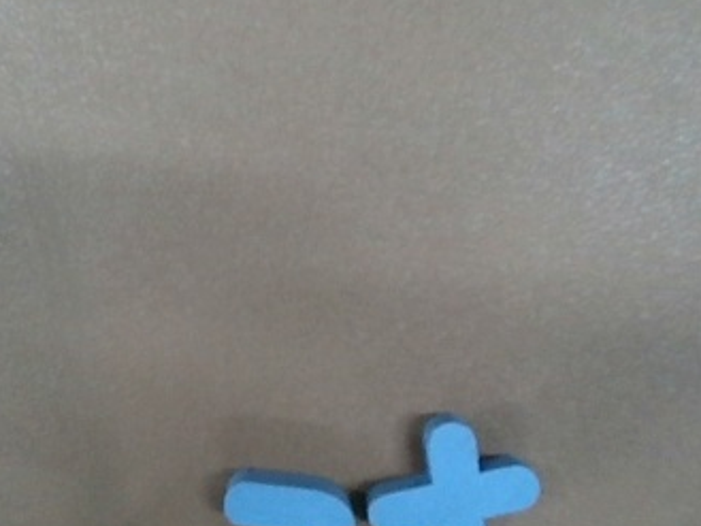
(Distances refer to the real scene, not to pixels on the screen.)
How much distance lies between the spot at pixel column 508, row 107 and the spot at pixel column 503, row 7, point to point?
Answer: 1.6 centimeters
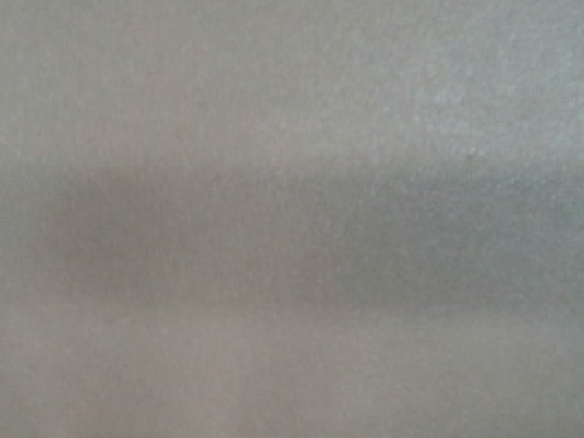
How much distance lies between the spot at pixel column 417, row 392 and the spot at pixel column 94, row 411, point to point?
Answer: 6.9 centimeters
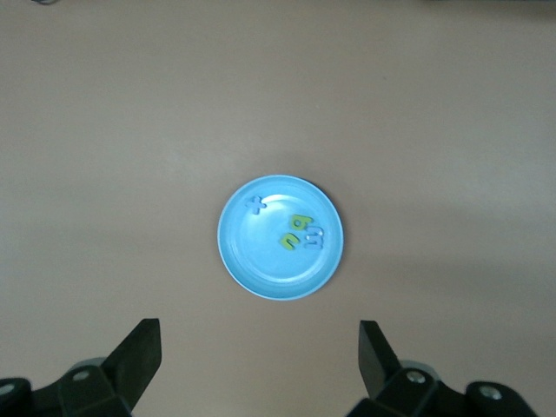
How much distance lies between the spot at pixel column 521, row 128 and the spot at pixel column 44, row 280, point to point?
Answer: 84.4 centimeters
